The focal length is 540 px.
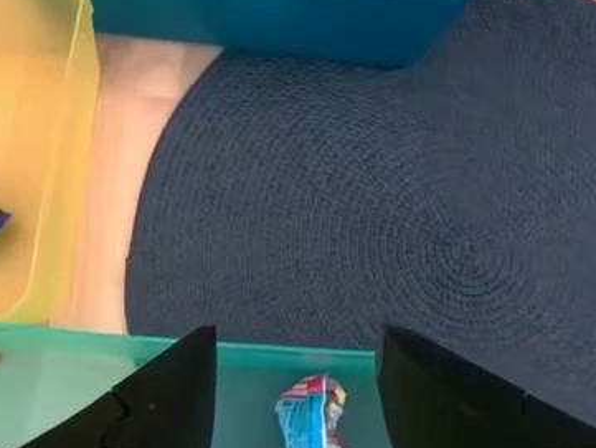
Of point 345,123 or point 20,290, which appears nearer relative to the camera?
point 20,290

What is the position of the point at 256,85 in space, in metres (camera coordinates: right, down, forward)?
(-0.026, -0.084, 0.331)

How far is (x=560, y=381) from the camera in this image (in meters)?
0.30

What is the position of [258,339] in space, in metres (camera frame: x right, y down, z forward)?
(-0.022, 0.062, 0.283)

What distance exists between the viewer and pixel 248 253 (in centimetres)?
29.6

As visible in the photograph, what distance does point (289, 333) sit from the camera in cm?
28.6

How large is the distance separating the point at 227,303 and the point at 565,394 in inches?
7.28

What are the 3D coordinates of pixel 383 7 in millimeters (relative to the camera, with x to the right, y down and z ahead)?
(43, -111, 289)

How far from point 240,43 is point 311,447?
9.16 inches

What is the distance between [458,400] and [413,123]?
0.917 ft

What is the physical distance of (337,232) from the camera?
1.008ft

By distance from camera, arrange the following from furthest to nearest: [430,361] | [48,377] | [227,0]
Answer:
[227,0], [48,377], [430,361]

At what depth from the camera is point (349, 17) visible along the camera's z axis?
0.30 m

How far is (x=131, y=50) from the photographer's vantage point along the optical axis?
331 millimetres

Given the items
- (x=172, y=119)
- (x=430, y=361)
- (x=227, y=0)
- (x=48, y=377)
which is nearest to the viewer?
(x=430, y=361)

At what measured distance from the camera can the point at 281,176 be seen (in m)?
0.31

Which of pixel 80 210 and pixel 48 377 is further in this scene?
pixel 80 210

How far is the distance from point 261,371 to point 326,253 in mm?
74

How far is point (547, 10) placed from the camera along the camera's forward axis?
1.221 feet

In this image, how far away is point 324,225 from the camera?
1.009 feet

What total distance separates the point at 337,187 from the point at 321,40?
8.6 cm

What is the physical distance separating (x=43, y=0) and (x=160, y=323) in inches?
7.47

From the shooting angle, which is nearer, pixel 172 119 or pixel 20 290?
pixel 20 290
